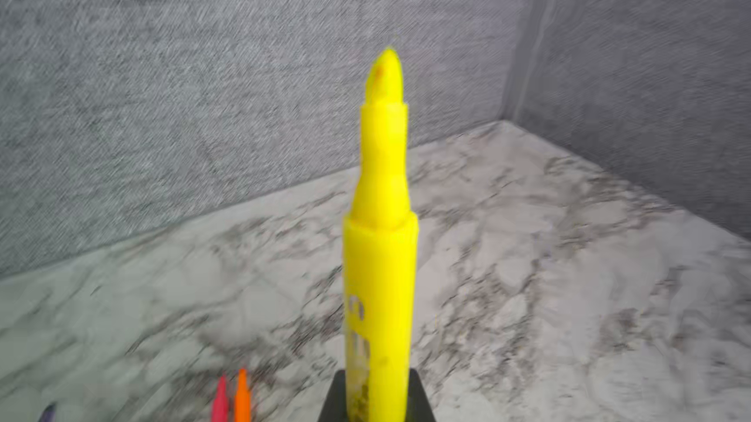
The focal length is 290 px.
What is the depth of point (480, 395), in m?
0.314
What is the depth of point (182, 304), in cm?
38.5
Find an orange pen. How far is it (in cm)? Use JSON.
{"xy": [241, 396], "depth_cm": 29.8}
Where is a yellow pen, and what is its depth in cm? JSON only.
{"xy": [381, 221], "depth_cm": 5.4}
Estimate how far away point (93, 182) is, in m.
0.453
